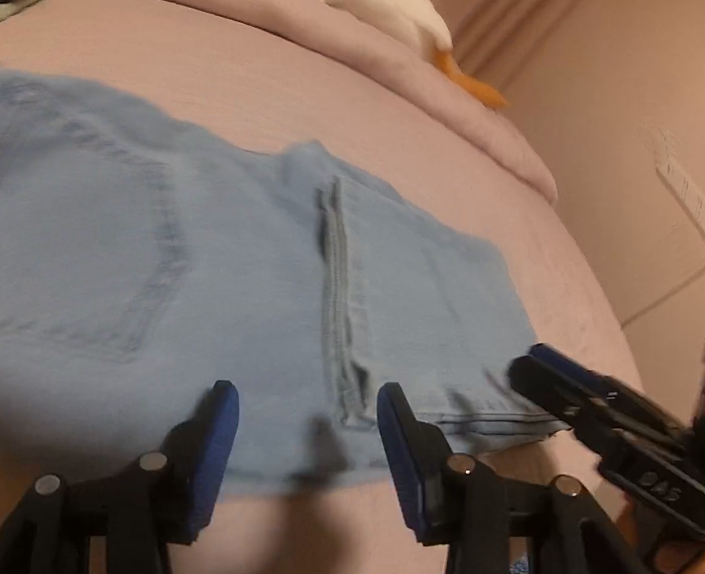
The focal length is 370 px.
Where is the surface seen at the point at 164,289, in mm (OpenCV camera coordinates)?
(-72, 1, 130)

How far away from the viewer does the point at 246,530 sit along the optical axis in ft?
0.339

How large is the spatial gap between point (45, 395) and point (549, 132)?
159.4 cm

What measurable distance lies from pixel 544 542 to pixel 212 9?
595mm

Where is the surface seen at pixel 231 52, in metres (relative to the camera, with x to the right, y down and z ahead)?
(-0.124, -0.259, 0.333)

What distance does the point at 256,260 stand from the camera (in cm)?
17.0

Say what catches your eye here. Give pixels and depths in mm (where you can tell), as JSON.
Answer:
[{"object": "wall", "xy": [675, 85]}, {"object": "pink bed sheet", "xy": [312, 103], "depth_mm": 354}]

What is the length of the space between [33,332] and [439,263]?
250 mm

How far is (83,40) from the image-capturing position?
20.5cm

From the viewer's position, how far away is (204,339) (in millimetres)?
132

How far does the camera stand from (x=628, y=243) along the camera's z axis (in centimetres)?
95.8

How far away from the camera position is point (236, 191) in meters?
0.185

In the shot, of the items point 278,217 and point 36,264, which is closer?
point 36,264

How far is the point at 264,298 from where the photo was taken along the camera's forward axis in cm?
16.2

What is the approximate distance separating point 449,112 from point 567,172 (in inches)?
32.20

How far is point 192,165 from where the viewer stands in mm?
173

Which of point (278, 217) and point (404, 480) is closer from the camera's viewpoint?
point (404, 480)

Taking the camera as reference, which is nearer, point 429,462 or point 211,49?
point 429,462
